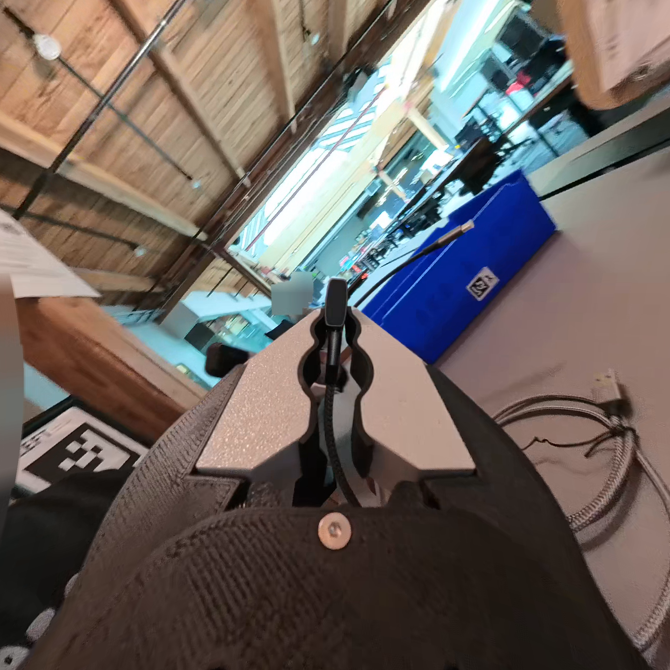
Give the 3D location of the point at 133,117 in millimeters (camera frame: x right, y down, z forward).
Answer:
(-1973, -2138, 2757)

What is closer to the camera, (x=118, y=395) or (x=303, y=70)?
(x=118, y=395)

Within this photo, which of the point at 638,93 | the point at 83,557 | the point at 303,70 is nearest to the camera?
the point at 638,93

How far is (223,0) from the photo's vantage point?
2.653m

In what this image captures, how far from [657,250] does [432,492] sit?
1.079ft

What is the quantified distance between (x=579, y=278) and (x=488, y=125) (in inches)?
221.73

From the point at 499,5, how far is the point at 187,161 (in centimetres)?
581.6

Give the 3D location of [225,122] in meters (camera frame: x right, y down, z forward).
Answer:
(-1.477, -2.880, 3.807)

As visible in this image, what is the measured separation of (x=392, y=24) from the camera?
4915 mm

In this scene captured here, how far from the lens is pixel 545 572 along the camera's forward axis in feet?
0.157

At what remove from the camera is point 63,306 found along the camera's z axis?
31.23 inches

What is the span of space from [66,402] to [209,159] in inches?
176.33

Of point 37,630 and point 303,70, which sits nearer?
point 37,630

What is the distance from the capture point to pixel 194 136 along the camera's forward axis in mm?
3538

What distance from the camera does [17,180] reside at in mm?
2371

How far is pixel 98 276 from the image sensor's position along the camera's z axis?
3852 mm

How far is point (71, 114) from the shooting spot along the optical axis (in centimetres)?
233.3

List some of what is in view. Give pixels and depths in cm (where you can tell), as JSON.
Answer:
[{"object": "dark braided cable", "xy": [329, 417]}, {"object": "grey braided coil", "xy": [598, 471], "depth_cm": 16.3}, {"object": "blue bin", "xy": [453, 282], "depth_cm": 38.9}]
